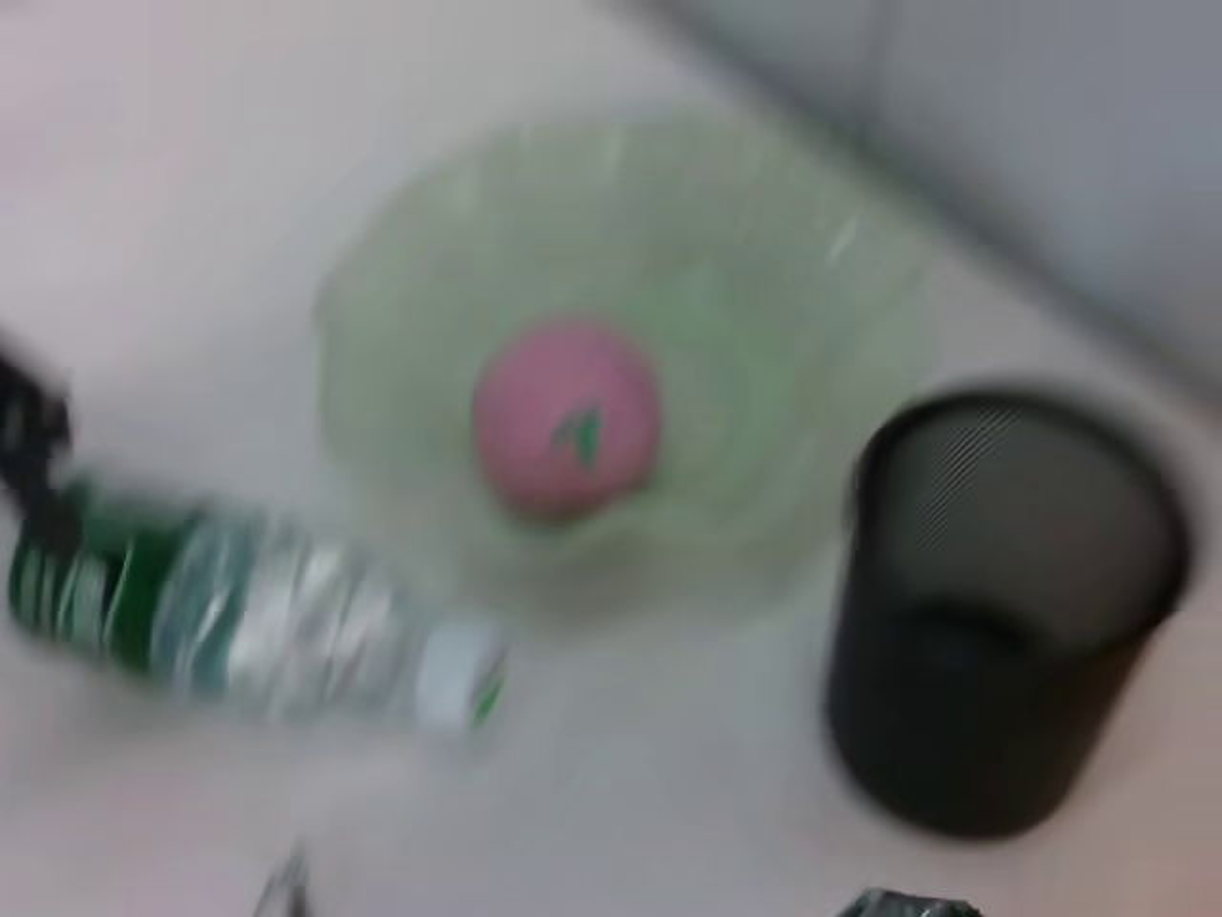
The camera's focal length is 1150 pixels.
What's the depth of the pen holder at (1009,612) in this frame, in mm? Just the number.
341
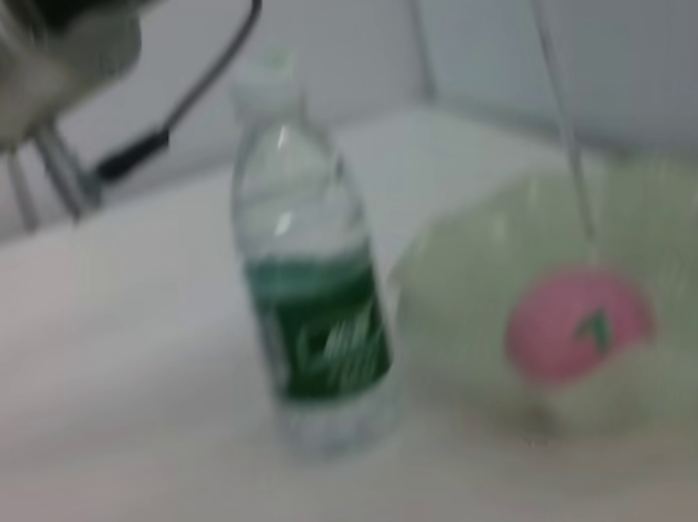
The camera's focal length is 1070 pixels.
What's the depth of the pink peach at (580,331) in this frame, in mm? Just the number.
466
